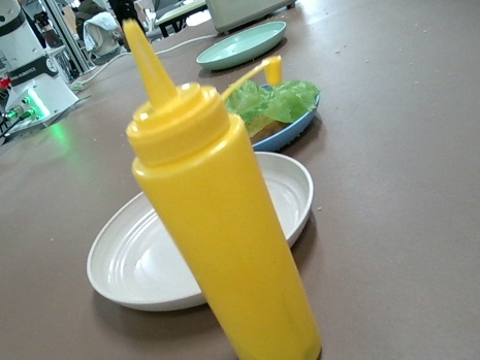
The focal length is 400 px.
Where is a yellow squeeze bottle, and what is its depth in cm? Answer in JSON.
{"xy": [220, 243], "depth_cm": 15.8}
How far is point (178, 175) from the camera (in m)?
0.141
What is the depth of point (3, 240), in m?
0.528
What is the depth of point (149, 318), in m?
0.297
